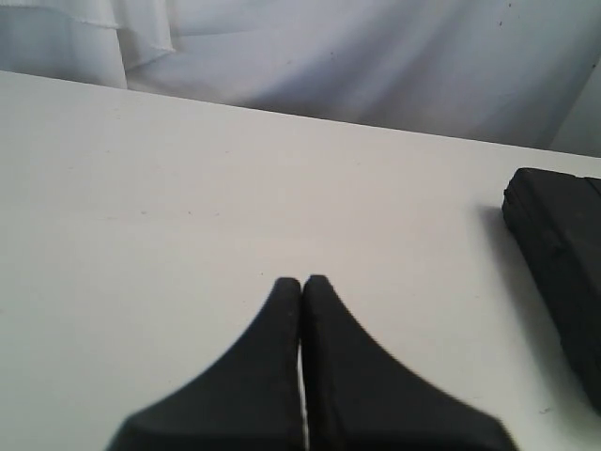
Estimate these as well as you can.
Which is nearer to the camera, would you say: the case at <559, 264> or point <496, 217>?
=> Pretty sure it's the case at <559, 264>.
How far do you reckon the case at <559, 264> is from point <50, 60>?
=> About 79.7 cm.
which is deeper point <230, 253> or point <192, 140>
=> Point <192, 140> lies farther out.
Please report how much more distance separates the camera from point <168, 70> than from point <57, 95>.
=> Roughly 17.8 cm farther from the camera.
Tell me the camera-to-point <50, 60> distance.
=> Close to 77.9 cm.
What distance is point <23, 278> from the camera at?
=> The camera is 35.9 cm from point <23, 278>.
